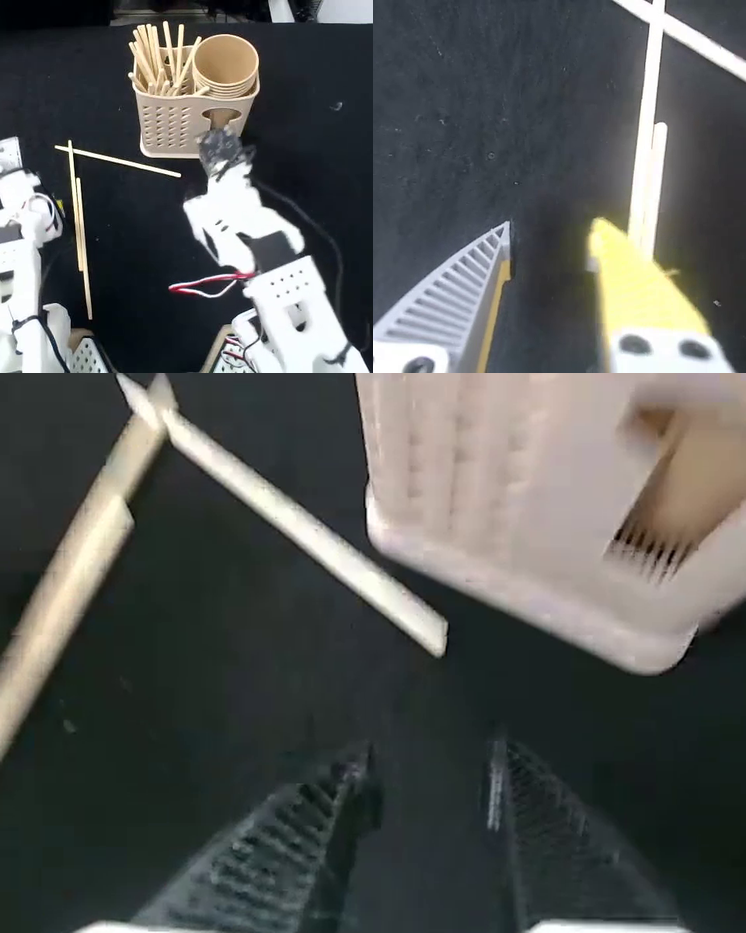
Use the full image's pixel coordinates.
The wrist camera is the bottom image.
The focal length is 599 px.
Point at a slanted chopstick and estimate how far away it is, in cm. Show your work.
Pixel: (303, 524)
Edges: (118, 384), (446, 642)
Size in pixels = sqrt((446 - 118)^2 + (642 - 384)^2) = 417 px
True size ≈ 17.6 cm
Depth = focal length * true size / size in pixels = 599 * 17.6 / 417 = 25.3 cm
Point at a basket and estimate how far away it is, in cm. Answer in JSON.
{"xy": [528, 491], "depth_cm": 18.1}
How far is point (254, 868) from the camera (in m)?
0.094
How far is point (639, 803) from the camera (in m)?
0.212
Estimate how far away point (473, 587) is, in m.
0.232
